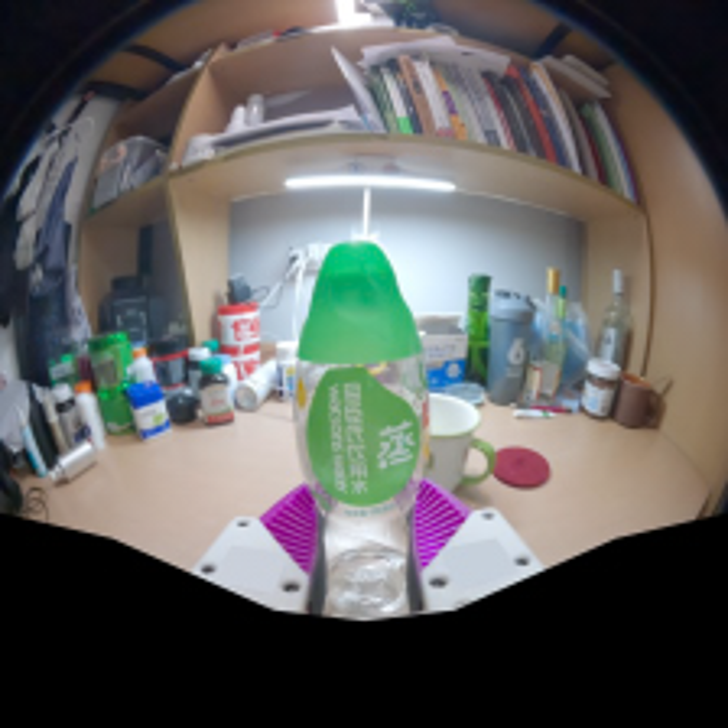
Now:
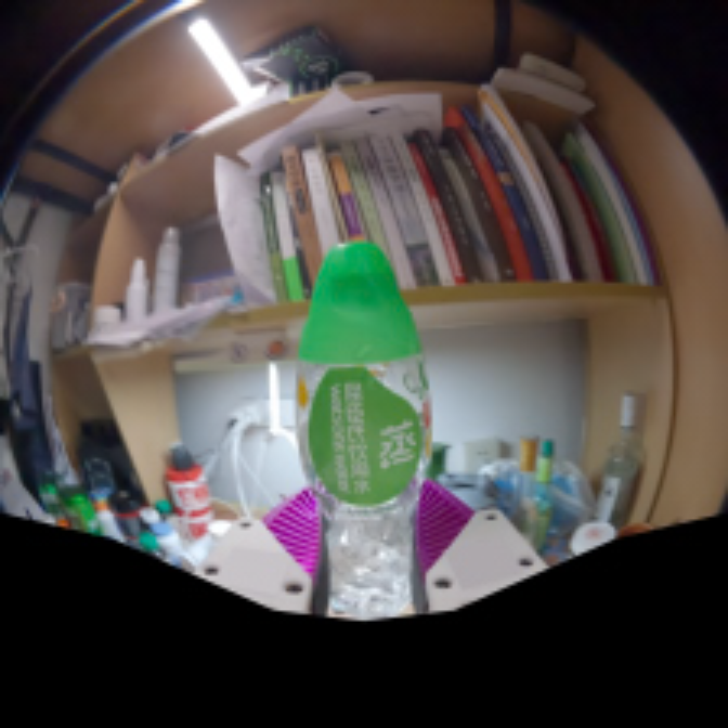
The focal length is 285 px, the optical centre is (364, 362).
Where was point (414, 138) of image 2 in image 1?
[486, 74]
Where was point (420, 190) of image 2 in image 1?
[491, 103]
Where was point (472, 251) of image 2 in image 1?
[523, 143]
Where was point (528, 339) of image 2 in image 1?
[539, 228]
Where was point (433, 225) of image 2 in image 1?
[499, 123]
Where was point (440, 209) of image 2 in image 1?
[503, 116]
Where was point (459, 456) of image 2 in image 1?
hidden
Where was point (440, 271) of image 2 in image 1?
[504, 147]
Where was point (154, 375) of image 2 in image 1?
[215, 215]
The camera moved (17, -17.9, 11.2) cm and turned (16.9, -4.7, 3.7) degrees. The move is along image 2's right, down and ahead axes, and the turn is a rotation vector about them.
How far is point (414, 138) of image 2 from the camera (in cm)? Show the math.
In image 1: (486, 74)
Lens distortion: too large to triangulate
Depth by eye ≈ 30.7 cm
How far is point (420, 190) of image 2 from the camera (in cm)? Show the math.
In image 1: (491, 103)
Lens distortion: too large to triangulate
Depth by eye ≈ 30.7 cm
